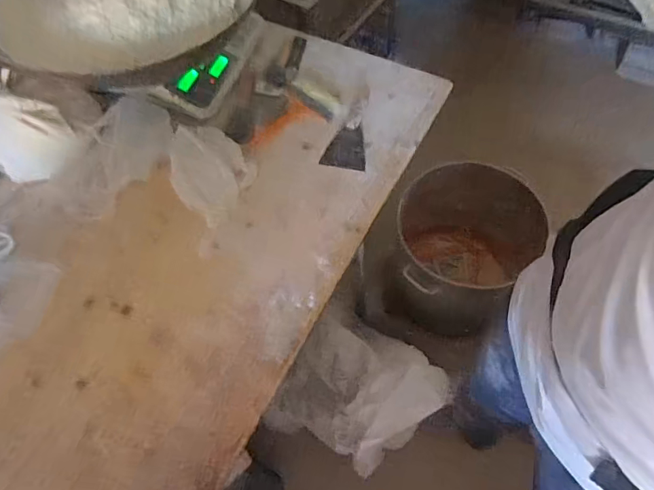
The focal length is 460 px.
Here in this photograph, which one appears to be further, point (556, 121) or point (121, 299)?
point (556, 121)

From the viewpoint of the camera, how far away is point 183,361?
0.75 m

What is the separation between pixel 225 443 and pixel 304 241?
34.5cm

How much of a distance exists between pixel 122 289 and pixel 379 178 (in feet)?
1.62

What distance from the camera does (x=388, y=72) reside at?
1.04 meters

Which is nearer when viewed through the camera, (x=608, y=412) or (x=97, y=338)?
(x=608, y=412)

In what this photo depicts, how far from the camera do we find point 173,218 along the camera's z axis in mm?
871

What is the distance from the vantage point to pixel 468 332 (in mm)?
1459

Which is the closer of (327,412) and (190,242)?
(190,242)

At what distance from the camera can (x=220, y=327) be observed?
30.36 inches

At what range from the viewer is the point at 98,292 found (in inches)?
32.40

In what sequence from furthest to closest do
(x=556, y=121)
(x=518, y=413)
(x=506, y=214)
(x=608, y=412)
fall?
(x=556, y=121) → (x=506, y=214) → (x=518, y=413) → (x=608, y=412)

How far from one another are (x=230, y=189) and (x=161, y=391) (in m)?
0.37

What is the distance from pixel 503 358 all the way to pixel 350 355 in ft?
1.44

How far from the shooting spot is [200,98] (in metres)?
0.96

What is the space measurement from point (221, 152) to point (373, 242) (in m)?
0.68

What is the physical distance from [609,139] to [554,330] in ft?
6.73

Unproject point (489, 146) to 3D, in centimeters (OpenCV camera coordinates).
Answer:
(72.2, -43.8, 199.7)

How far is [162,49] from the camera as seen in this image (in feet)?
2.76

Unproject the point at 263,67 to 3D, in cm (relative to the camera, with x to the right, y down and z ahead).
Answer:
(-13.8, -39.1, 103.8)

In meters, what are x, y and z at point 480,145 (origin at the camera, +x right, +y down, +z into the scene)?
(0.683, -0.443, 2.010)

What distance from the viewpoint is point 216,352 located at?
2.470 ft

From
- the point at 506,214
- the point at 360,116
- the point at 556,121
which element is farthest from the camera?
the point at 556,121
